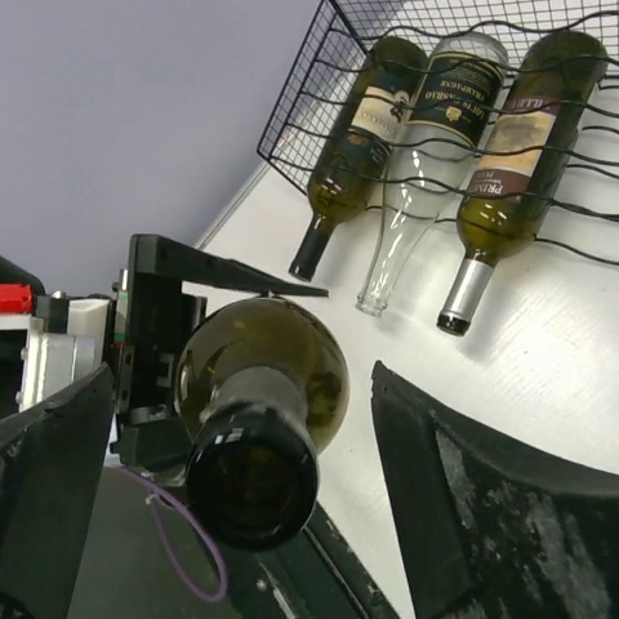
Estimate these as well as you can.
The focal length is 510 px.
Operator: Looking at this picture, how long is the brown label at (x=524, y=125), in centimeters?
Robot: around 10.0 cm
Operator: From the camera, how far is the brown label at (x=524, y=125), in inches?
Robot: around 17.5 in
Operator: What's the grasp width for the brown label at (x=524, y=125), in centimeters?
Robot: around 4.8 cm
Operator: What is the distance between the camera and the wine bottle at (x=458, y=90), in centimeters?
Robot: around 49.3 cm
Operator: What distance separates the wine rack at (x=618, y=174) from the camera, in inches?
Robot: around 18.4 in
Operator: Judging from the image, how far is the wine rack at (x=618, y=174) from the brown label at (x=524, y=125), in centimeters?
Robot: around 10.8 cm
